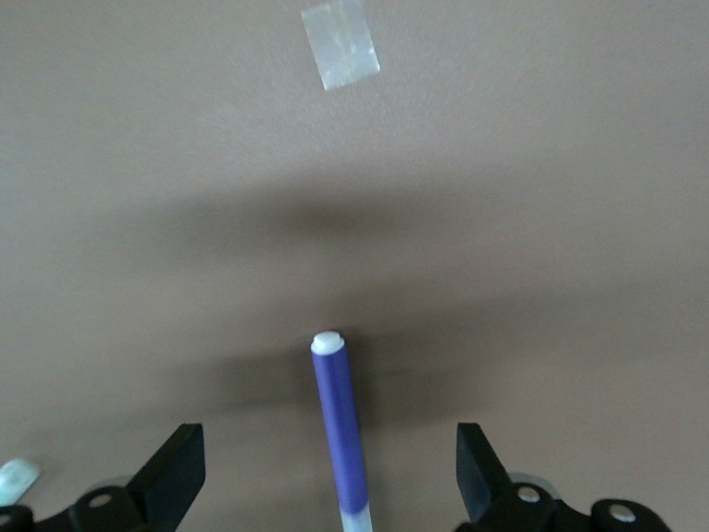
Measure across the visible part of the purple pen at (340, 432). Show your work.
Physical span ≈ 1.5 cm
Edge pixels: (327, 435), (357, 430)
Apparent span = sqrt((357 - 327)^2 + (435 - 430)^2) = 30 px
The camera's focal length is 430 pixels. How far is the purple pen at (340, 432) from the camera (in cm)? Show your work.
Distance from the camera = focal length * physical span / apparent span = 430 * 1.5 / 30 = 21.5 cm
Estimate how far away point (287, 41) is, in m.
0.167
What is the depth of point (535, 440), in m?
0.220
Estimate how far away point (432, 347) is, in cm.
20.4
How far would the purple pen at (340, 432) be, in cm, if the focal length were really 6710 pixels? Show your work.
Distance from the camera = focal length * physical span / apparent span = 6710 * 1.5 / 30 = 335.5 cm
